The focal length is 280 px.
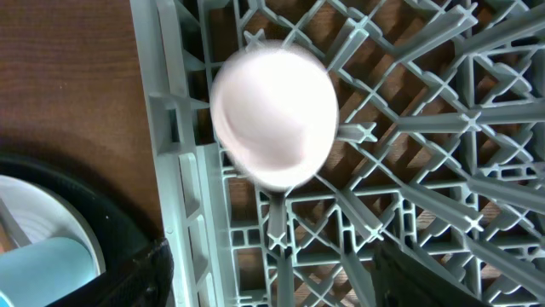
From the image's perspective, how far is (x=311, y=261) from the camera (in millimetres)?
230

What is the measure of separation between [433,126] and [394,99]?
0.204ft

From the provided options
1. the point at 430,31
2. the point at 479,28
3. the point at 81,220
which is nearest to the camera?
the point at 430,31

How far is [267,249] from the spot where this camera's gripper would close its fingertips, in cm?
14.3

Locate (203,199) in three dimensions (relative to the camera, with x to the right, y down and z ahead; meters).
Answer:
(-0.043, 0.030, 0.179)

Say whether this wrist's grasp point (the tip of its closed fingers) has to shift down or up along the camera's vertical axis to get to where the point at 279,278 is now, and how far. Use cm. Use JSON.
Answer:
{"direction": "down", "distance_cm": 5.9}

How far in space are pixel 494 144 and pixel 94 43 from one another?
349 millimetres

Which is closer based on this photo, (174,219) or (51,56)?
(174,219)

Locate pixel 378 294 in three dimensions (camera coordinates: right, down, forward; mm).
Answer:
(35, 46, 89)

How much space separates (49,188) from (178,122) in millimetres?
172

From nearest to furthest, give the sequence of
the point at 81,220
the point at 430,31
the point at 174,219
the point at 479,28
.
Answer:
the point at 174,219, the point at 430,31, the point at 479,28, the point at 81,220

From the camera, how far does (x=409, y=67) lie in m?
0.216

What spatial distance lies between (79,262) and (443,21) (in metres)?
0.312

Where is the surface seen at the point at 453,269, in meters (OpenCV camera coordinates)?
(0.149, 0.095, 0.223)

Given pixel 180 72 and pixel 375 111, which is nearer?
pixel 180 72

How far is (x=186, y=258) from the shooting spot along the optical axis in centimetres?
14.7

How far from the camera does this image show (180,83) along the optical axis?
17.1 cm

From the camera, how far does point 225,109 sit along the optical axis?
0.133m

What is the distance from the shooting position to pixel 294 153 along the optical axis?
13.4cm

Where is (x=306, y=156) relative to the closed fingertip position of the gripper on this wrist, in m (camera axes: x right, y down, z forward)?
(0.018, -0.033, 0.040)

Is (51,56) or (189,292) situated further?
(51,56)

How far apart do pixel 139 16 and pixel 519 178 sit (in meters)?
0.287

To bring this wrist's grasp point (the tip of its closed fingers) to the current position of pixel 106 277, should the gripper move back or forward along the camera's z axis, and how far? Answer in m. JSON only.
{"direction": "back", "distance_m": 0.029}

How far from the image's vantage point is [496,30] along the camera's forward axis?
7.13 inches

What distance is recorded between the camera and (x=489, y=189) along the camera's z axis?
0.649ft

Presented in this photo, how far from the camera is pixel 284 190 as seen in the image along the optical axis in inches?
8.93

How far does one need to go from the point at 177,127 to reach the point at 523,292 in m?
0.297
